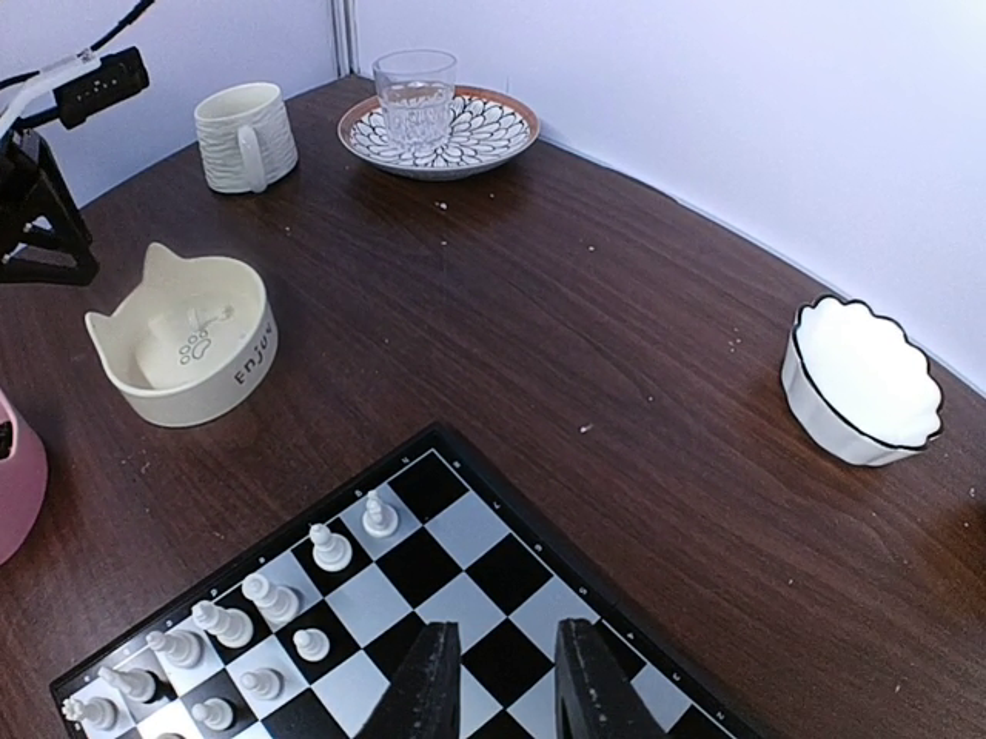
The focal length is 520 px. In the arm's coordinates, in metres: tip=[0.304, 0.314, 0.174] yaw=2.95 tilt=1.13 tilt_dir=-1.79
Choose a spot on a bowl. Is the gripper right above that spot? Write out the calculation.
Bowl: at (865, 396)
Where the gripper would land: (492, 699)
Gap right in the image ≈ 0.286 m
Gap up in the image ≈ 0.183 m
Image right, in the arm's axes = (cos(yaw), sin(yaw)) = (cos(2.95), sin(2.95)) = (-0.982, 0.190)
Image up, in the arm's axes = (-sin(yaw), cos(yaw)) = (-0.190, -0.982)
Move = gap right * image right + gap up * image up = 0.286 * (-0.982, 0.190) + 0.183 * (-0.190, -0.982) = (-0.316, -0.125) m
Target = tip + move = (0.304, 0.314) + (-0.316, -0.125) = (-0.012, 0.189) m
Distance to move = sqrt((-0.316)^2 + (-0.125)^2) = 0.340 m
Lined up (within 0.02 m)? 0.340 >= 0.02, so no
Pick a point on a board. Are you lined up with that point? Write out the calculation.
Board: at (473, 558)
Where the gripper would land: (492, 699)
Gap right in the image ≈ -0.010 m
Gap up in the image ≈ 0.070 m
Image right, in the arm's axes = (cos(yaw), sin(yaw)) = (cos(2.95), sin(2.95)) = (-0.982, 0.190)
Image up, in the arm's axes = (-sin(yaw), cos(yaw)) = (-0.190, -0.982)
Move = gap right * image right + gap up * image up = -0.010 * (-0.982, 0.190) + 0.070 * (-0.190, -0.982) = (-0.003, -0.071) m
Target = tip + move = (0.304, 0.314) + (-0.003, -0.071) = (0.301, 0.243) m
Distance to move = sqrt((-0.003)^2 + (-0.071)^2) = 0.071 m
Lined up (within 0.02 m)? 0.071 >= 0.02, so no
